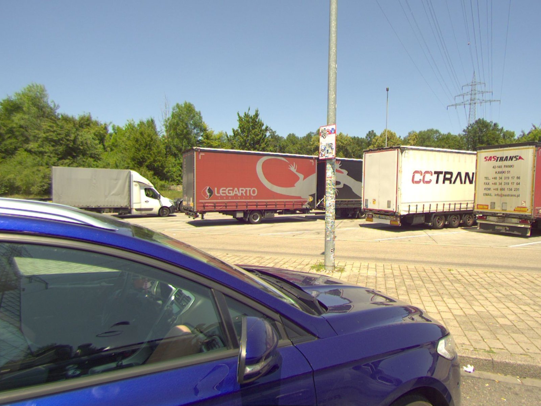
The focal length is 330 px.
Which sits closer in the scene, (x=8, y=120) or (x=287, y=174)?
(x=287, y=174)

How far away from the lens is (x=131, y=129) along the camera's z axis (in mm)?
42850

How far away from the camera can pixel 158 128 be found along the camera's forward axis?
46.2 m

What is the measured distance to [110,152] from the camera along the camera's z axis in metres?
39.4

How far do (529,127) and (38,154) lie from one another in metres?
55.1

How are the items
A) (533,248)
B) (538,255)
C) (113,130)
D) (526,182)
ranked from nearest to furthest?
(538,255) < (533,248) < (526,182) < (113,130)

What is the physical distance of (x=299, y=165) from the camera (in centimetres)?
2045

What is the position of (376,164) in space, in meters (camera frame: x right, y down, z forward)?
(5.38, -1.87, 16.73)

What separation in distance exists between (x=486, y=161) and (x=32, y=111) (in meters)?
48.0

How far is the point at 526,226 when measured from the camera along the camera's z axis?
17.4 m

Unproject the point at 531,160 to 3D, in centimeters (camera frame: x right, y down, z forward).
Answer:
(1104, -172, 1359)

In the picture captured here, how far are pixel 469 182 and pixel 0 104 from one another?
53051 mm

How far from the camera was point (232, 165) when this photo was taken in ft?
60.5

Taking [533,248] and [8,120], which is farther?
[8,120]

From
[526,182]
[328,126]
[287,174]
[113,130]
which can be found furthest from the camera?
[113,130]

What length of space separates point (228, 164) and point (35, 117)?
37.0 m

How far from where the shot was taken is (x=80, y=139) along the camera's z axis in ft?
126

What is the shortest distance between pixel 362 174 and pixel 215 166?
784 cm

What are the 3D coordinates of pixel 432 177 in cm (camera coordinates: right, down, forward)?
(832, -126, 1671)

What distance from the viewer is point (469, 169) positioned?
1814 centimetres

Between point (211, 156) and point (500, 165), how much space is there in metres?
14.0

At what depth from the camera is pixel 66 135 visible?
36.8m

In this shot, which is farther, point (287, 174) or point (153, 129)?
point (153, 129)
